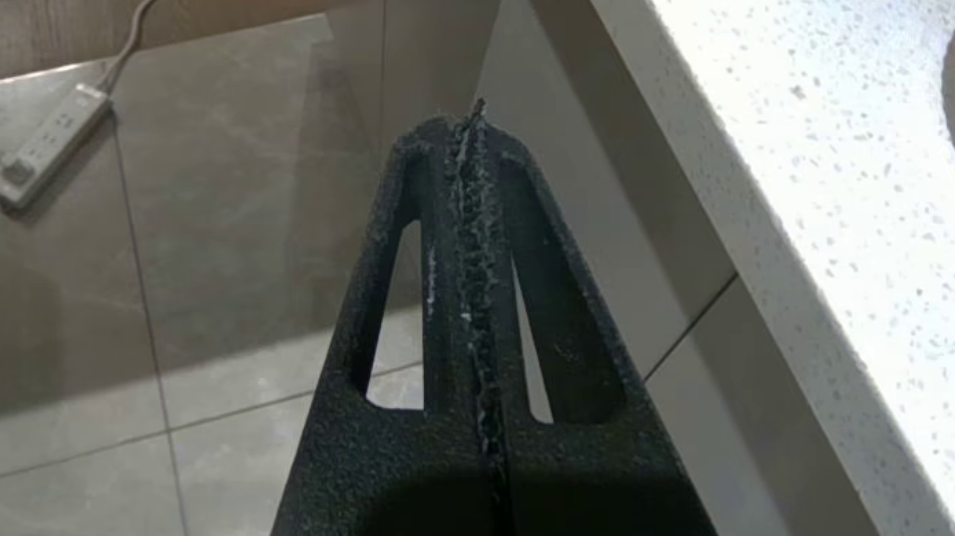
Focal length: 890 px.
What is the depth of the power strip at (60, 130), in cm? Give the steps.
Real size ≈ 21.7 cm
Endpoints: (0, 201), (96, 88)
Size in pixels = √((96 - 0)² + (201 - 88)²) = 148 px
Depth = focal length × real size / size in pixels = 890 × 21.7 / 148 = 130.5 cm
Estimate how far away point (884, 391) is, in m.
0.274
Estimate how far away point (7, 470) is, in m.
1.060
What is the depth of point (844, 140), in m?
0.320
